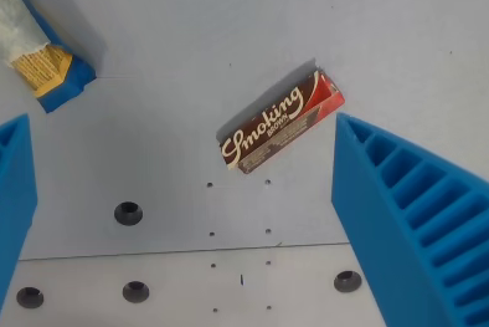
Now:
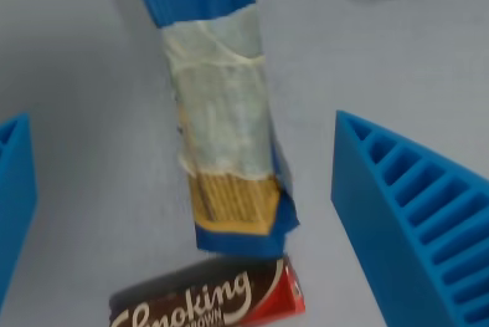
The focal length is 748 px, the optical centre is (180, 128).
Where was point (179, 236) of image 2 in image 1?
[246, 78]
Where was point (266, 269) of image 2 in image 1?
[308, 79]
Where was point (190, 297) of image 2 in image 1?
[266, 115]
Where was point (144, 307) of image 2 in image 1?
[239, 132]
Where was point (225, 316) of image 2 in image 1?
[289, 115]
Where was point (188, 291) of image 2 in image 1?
[263, 112]
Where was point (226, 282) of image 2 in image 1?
[285, 97]
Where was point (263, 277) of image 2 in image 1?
[308, 85]
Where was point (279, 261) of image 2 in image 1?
[316, 73]
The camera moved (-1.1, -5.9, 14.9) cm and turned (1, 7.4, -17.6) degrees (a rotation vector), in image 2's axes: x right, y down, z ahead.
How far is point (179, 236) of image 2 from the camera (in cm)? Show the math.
Same point in image 1: (246, 78)
Lens distortion: small
Without the rotation = (246, 78) rotated by (-1, -7.4, 17.6) degrees = (161, 99)
Shift in y = 99 − 236 = -137 px
Pixels from centre = 99 − 128 = -29 px
Depth = (focal length × move down − pixels from centre × move ahead) / shift = (748 × (-5.9) − (-29) × 14.9) / (-137) = (-4413.2 − (-432.1)) / (-137) = -3981.1 / (-137) = 29.1 cm
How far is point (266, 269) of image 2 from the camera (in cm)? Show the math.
Same point in image 1: (308, 79)
Lens distortion: small
Without the rotation = (308, 79) rotated by (-1, -7.4, 17.6) degrees = (218, 118)
Shift in y = 118 − 269 = -151 px
Pixels from centre = 118 − 128 = -10 px
Depth = (focal length × move down − pixels from centre × move ahead) / shift = (748 × (-5.9) − (-10) × 14.9) / (-151) = (-4413.2 − (-149)) / (-151) = -4264.2 / (-151) = 28.2 cm
